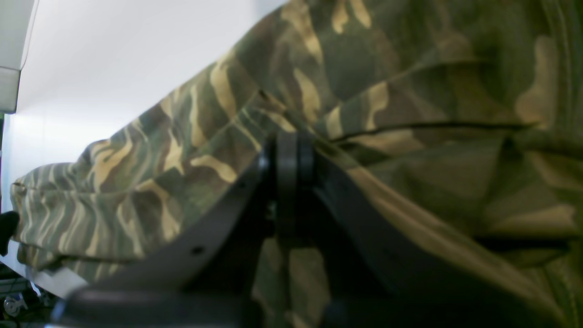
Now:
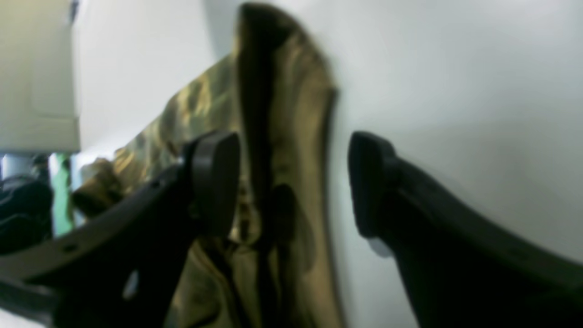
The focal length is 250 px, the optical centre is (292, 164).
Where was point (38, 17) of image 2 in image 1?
out of view
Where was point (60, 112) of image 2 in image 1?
[5, 62]
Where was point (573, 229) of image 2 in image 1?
out of view
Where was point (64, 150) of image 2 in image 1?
[2, 108]
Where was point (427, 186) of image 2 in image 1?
on the gripper
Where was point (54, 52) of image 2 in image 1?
out of view
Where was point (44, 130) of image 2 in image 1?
out of view
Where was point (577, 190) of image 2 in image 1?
out of view
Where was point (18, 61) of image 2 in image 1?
out of view
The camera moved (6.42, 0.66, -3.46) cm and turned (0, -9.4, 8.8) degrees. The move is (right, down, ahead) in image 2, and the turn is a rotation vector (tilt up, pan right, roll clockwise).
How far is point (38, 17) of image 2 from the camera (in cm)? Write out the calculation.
Match in image 1: out of view, so can't triangulate
Depth ~ 64.7 cm
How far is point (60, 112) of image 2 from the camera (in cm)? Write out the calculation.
Match in image 1: (5, 62)
Lens distortion: too large to triangulate
Depth ~ 67.4 cm
